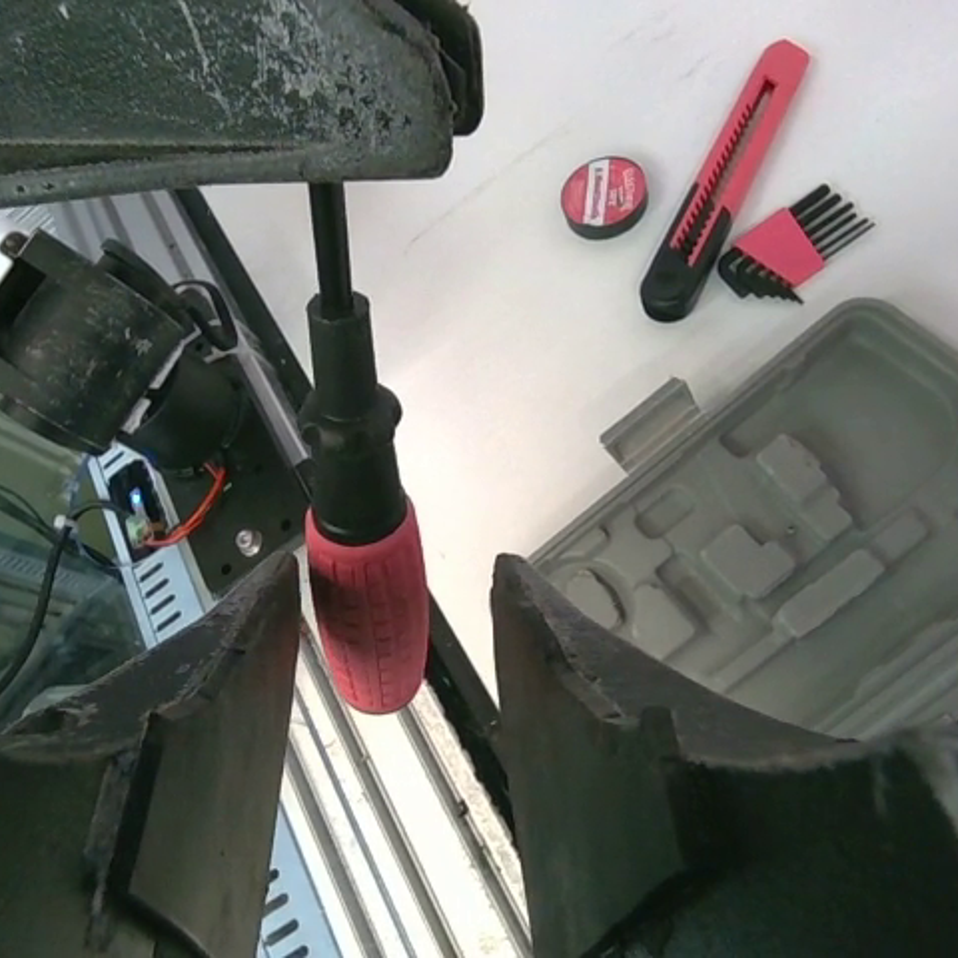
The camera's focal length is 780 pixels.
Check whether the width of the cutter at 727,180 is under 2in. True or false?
True
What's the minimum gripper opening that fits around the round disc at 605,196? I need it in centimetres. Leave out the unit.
4
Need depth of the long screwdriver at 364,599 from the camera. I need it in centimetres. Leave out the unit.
14
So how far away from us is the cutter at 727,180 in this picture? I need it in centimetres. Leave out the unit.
37
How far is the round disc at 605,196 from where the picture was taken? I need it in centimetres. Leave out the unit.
39
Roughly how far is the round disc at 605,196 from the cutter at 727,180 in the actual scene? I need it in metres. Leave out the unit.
0.06
